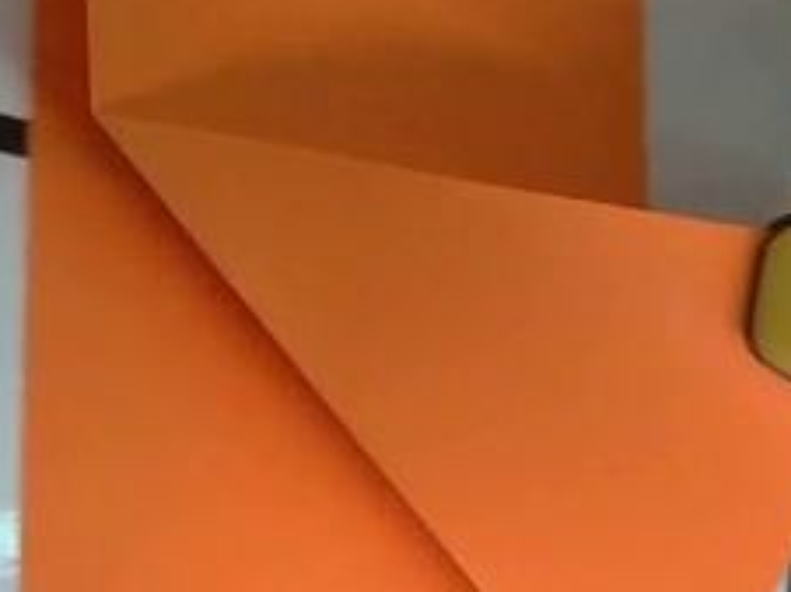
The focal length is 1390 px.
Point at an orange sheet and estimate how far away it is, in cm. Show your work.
Location: (425, 485)
Opposite edges: (33, 232), (747, 232)
Size in pixels = 747 - 33 = 714 px
Real size ≈ 7.7 cm
Depth = focal length * real size / size in pixels = 1390 * 7.7 / 714 = 15.0 cm
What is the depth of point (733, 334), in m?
0.160
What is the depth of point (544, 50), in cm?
21.1
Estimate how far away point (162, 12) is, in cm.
15.6
